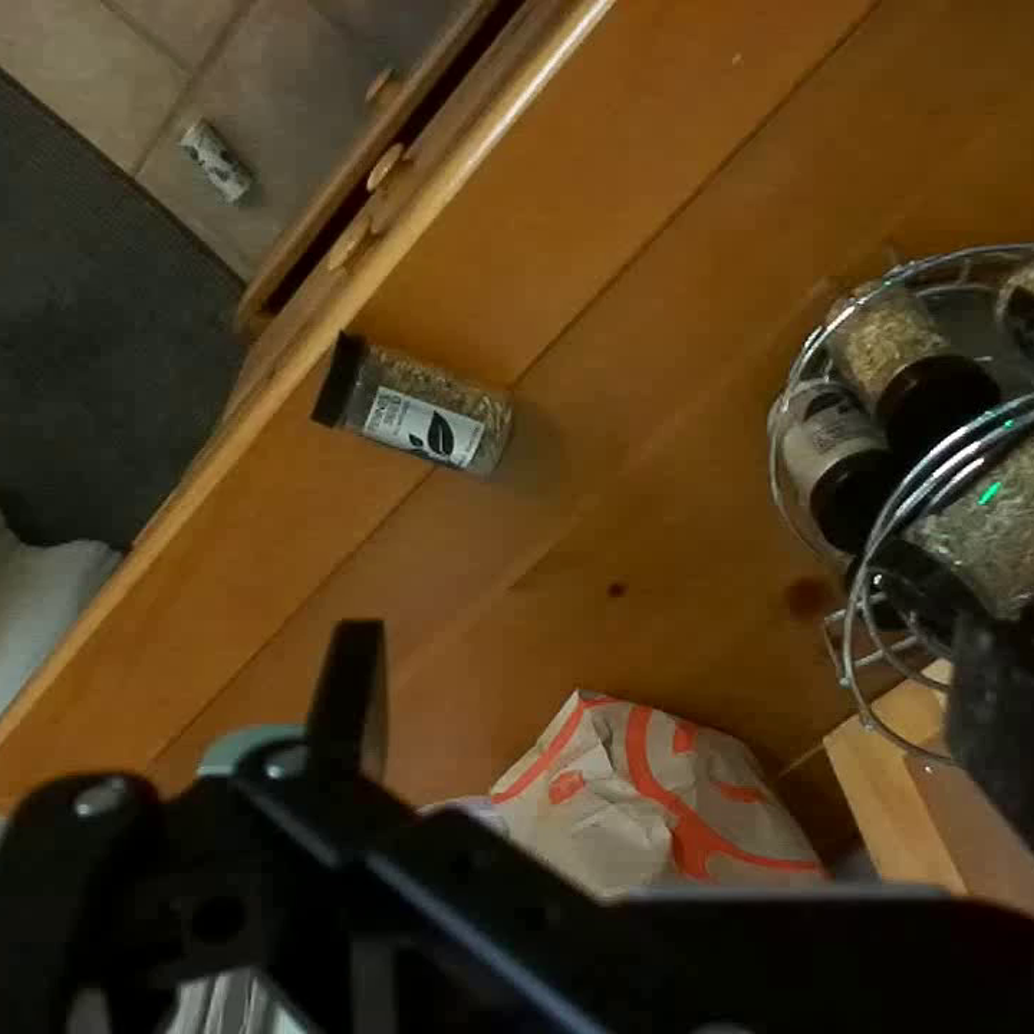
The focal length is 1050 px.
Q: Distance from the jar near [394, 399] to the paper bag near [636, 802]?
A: roughly 252 millimeters
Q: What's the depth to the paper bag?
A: roughly 560 millimeters
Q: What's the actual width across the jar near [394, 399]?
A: roughly 41 millimeters
